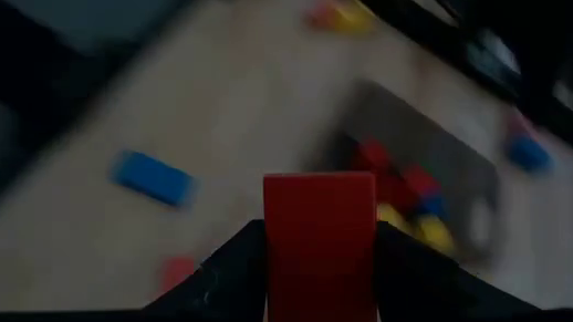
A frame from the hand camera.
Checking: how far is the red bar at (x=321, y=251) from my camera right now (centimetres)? Looks like 9.5 cm.
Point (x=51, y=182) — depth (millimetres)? I'd say 289 mm.
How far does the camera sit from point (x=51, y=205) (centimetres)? 28.1 cm.
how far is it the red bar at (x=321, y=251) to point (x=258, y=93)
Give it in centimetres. I'd say 34.4 cm.
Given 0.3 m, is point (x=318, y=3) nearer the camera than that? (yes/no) No.
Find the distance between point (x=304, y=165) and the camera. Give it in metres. Around 0.397 m.
